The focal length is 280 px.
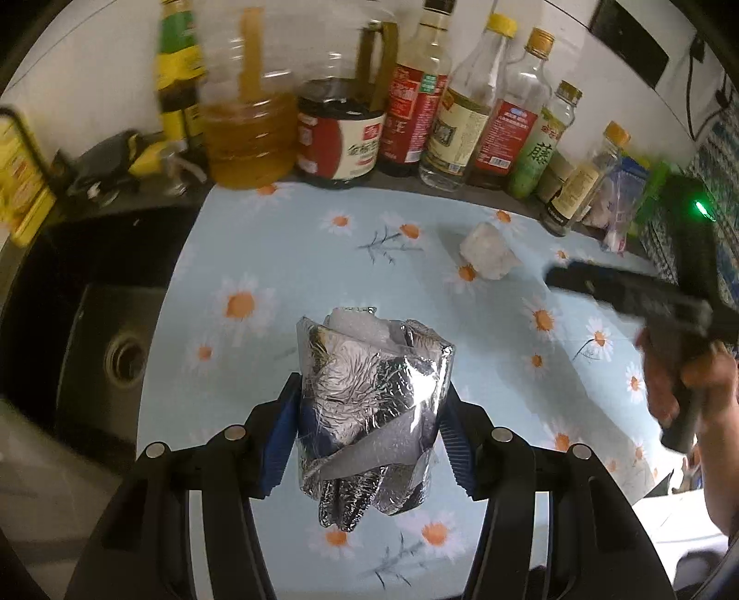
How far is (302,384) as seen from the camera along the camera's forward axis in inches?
4.16

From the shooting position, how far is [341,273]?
0.849 ft

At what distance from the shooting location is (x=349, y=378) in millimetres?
96

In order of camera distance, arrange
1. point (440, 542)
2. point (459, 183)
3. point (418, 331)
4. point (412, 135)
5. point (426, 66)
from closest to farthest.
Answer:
1. point (418, 331)
2. point (440, 542)
3. point (426, 66)
4. point (412, 135)
5. point (459, 183)

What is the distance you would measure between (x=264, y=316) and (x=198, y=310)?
0.063 meters

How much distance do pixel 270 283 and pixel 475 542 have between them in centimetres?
28.6

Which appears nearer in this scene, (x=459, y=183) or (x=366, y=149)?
(x=366, y=149)

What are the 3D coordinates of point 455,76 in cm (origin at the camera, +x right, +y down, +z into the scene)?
(9.0, -24.9, 22.1)

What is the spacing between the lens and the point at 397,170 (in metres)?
0.334

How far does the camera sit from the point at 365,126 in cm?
24.6

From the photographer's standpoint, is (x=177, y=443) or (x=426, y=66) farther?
(x=426, y=66)

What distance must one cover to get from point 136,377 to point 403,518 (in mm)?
254

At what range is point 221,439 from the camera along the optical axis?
2.79 inches

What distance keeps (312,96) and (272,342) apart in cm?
23.8

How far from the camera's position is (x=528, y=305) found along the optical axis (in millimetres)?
278

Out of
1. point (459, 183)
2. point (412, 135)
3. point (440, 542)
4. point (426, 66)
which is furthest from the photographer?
point (459, 183)

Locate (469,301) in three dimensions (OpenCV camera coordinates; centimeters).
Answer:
(9.6, -0.7, 26.7)

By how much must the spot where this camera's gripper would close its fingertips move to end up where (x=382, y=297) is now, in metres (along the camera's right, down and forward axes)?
(0.010, -0.044, 0.123)

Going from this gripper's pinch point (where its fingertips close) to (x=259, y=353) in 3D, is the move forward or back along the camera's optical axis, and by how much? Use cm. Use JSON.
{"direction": "forward", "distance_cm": 8.2}

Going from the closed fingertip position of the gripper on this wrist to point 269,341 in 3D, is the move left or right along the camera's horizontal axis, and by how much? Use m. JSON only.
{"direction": "left", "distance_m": 0.081}

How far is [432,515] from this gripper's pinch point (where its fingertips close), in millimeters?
137

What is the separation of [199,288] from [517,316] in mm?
314

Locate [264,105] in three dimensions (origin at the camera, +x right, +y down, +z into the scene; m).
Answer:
(-0.109, -0.207, 0.222)

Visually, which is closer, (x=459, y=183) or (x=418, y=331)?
(x=418, y=331)

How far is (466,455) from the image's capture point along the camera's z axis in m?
0.075

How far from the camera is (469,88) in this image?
222mm

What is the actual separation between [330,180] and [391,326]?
0.253m
